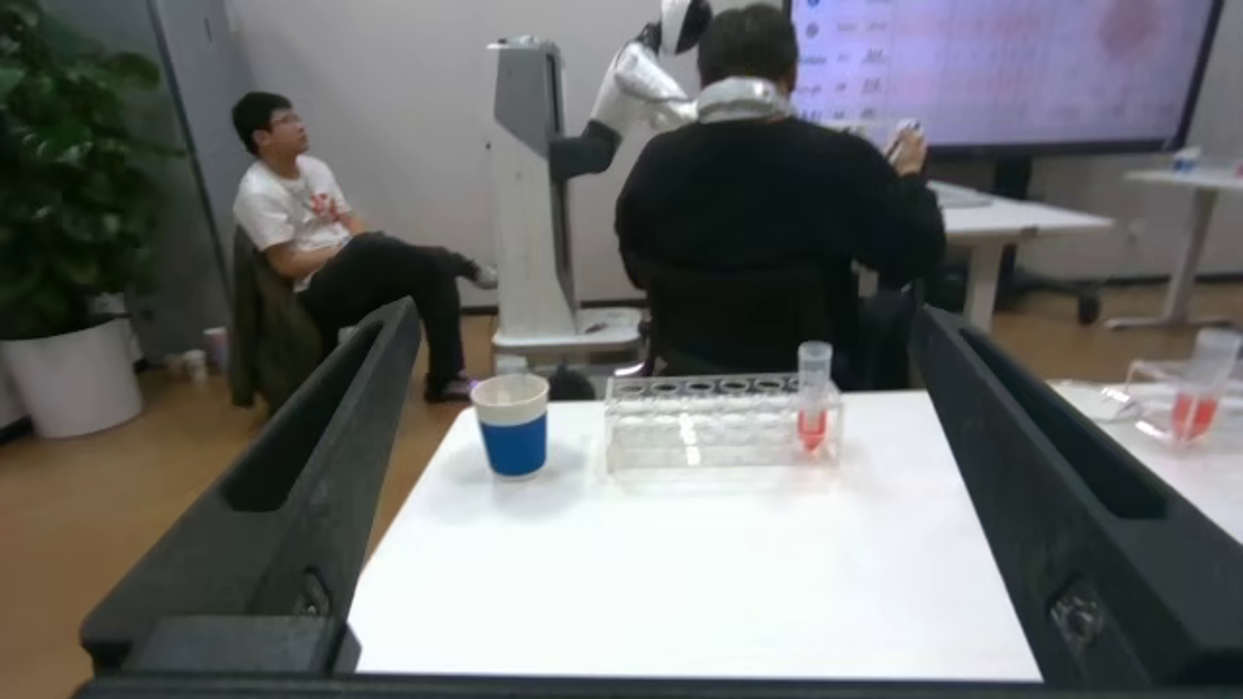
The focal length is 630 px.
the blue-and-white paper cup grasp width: 6.4 cm
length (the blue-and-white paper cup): 10.6 cm
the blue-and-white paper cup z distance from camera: 65.6 cm
